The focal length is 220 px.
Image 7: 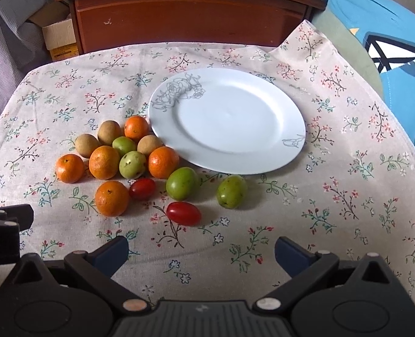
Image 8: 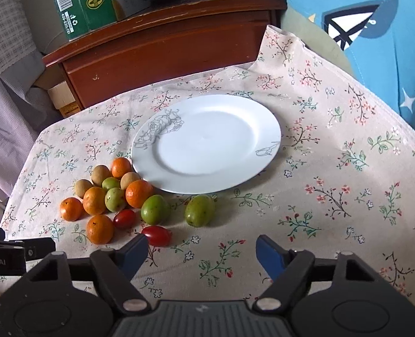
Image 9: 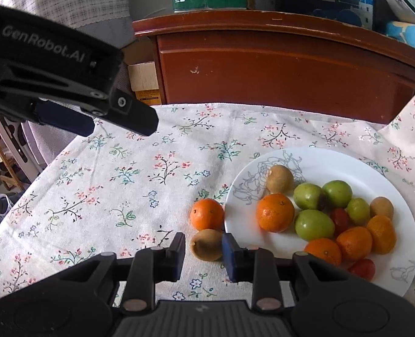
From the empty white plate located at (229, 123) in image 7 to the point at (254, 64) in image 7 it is 18.2 centimeters.
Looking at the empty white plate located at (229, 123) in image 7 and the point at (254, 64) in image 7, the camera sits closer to the empty white plate located at (229, 123) in image 7.
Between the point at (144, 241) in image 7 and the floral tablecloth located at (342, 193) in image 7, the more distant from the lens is the floral tablecloth located at (342, 193) in image 7.
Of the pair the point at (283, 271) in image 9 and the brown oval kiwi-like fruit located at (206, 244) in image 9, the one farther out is the brown oval kiwi-like fruit located at (206, 244) in image 9.
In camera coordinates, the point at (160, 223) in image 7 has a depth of 20.4 centimeters.
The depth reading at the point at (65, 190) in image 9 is 25.4 centimeters.
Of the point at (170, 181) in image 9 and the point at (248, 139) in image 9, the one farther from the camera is the point at (248, 139) in image 9.
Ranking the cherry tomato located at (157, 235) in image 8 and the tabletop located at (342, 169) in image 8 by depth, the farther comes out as the tabletop.
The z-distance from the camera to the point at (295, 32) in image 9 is 25.0 centimeters.
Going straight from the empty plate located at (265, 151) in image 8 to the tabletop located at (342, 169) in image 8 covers 10.1 centimeters.
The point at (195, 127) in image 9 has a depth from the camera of 34.0 centimeters.
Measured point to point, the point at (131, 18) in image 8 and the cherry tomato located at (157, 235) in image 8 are 36.8 centimeters apart.
